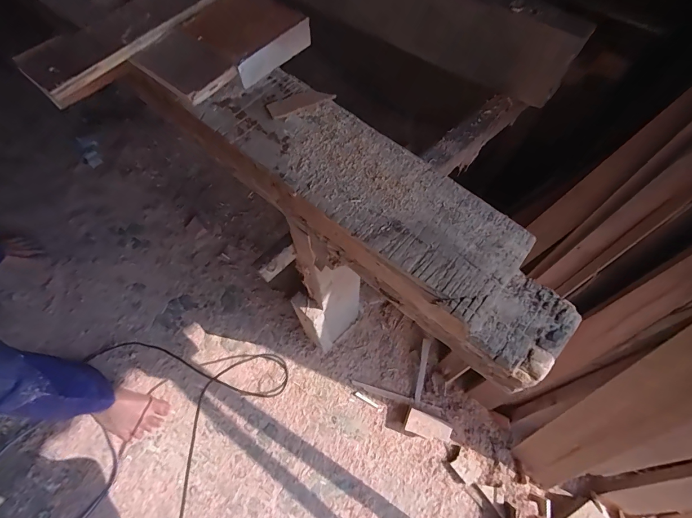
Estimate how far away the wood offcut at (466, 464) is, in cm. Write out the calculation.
Endpoints: (458, 452), (480, 476)
Actual size: about 8.0 cm
Size in the image = sqrt((480 - 458)^2 + (476 - 452)^2) = 33 px
Focal length: about 350 px
Depth = focal length * actual size / size in the image = 350 * 8.0 / 33 = 84.8 cm
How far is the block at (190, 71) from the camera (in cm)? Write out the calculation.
Endpoints: (130, 59), (236, 74)
Actual size: about 11.4 cm
Size in the image = sqrt((236 - 130)^2 + (74 - 59)^2) = 107 px
Depth = focal length * actual size / size in the image = 350 * 11.4 / 107 = 37.3 cm
